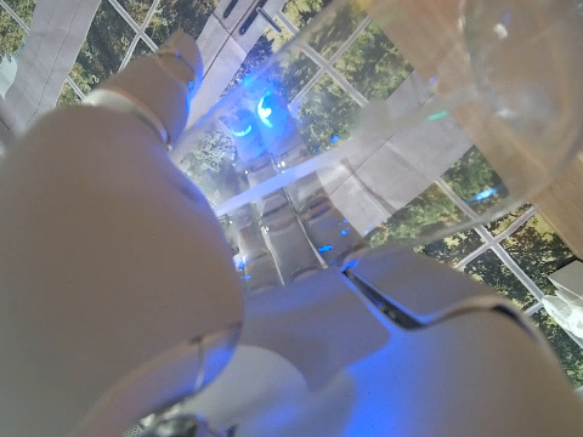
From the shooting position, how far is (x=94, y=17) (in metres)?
0.55

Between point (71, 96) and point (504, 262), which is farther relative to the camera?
point (71, 96)

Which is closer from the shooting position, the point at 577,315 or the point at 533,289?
the point at 577,315

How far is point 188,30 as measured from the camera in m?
0.52

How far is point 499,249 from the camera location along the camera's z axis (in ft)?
1.63

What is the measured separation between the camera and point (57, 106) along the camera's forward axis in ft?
2.00

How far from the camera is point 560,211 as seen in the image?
0.42 m

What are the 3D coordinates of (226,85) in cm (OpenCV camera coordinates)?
(-12.9, -23.8, 52.2)

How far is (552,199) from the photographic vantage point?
41.7 cm

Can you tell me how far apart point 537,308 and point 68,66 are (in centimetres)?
103.8

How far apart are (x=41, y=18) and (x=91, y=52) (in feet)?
0.54

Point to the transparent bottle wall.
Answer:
(443, 73)

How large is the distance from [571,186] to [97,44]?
840 millimetres

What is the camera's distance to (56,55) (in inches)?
23.15

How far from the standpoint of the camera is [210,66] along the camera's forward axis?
1.709 ft

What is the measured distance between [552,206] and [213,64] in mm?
579

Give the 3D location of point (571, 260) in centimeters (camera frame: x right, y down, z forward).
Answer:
(42.4, 6.0, 48.2)

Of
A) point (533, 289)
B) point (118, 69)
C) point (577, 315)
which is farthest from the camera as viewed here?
point (118, 69)
